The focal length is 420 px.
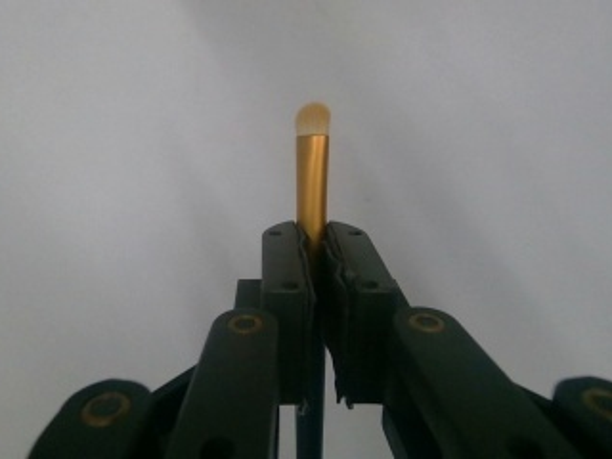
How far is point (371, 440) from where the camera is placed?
0.17 m

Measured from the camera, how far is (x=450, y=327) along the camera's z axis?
7.0 centimetres

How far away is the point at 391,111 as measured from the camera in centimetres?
17.9

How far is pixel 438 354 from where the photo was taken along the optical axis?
0.06 meters

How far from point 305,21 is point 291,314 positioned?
0.15m

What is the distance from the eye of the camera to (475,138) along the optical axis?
0.18 metres

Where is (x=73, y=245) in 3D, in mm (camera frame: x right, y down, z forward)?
(-93, 7, 159)

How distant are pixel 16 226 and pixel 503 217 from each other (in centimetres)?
20.1

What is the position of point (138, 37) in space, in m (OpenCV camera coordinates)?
(-0.070, -0.080, 0.167)

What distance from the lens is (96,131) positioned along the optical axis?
6.41 inches

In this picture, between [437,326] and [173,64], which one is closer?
[437,326]

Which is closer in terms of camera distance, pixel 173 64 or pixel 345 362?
pixel 345 362

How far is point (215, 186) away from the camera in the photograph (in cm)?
16.8

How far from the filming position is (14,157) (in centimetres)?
15.8

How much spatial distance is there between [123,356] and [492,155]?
0.17 metres

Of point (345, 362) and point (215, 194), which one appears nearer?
point (345, 362)

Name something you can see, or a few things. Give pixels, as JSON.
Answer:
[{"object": "pencil", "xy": [312, 176]}]
